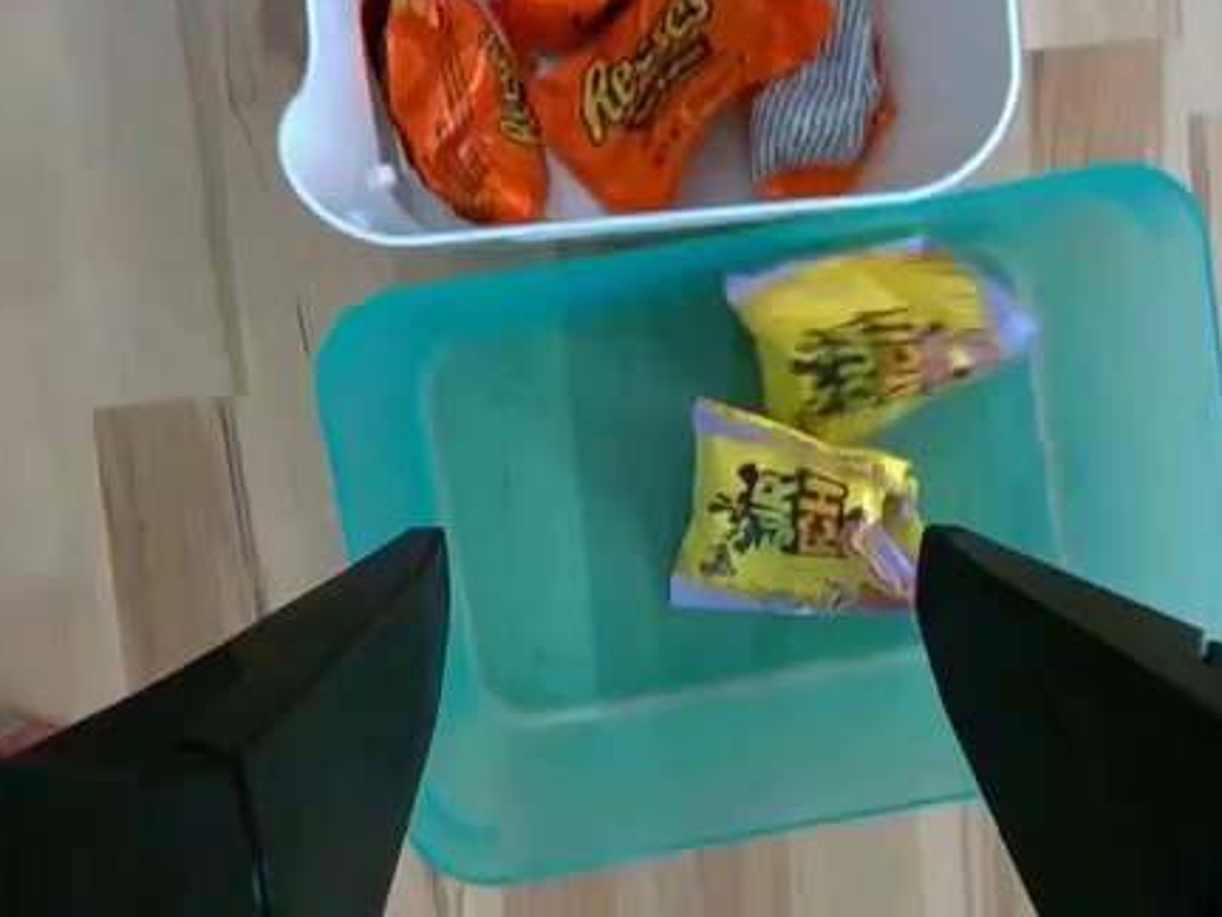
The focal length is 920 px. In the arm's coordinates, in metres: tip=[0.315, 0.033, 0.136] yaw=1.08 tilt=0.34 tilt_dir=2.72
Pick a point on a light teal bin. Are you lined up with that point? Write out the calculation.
Light teal bin: at (533, 437)
Going straight down, the gripper lands at: (661, 467)
Error right in the picture: about -0.035 m
Error up in the picture: about 0.008 m
Picture right, in the arm's axes = (cos(yaw), sin(yaw)) = (cos(1.08), sin(1.08)) = (0.471, 0.882)
Picture up, in the arm's axes = (-sin(yaw), cos(yaw)) = (-0.882, 0.471)
Move = error right * picture right + error up * picture up = -0.035 * (0.471, 0.882) + 0.008 * (-0.882, 0.471) = (-0.024, -0.027) m
New position = tip + move = (0.315, 0.033) + (-0.024, -0.027) = (0.291, 0.006) m
Distance to move = sqrt((-0.024)^2 + (-0.027)^2) = 0.036 m
Lined up (within 0.02 m)? 0.036 >= 0.02, so no
